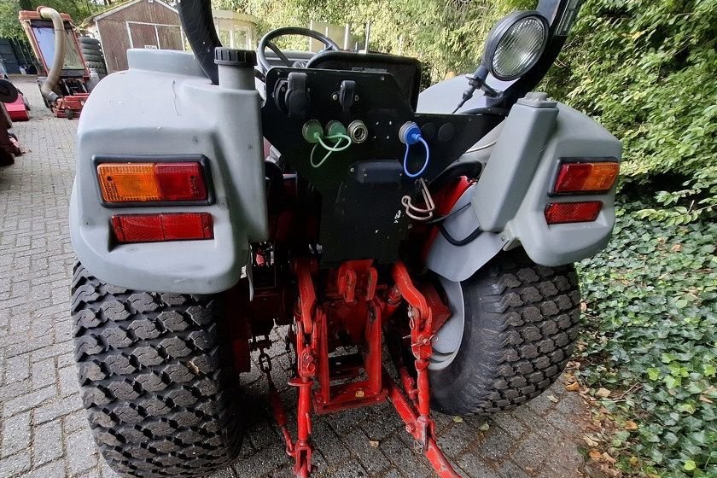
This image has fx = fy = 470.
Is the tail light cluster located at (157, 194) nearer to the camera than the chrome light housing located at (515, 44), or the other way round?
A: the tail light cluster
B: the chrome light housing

A

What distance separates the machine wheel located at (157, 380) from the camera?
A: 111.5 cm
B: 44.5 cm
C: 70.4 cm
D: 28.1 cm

A

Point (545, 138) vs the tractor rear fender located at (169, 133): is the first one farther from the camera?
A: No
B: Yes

B

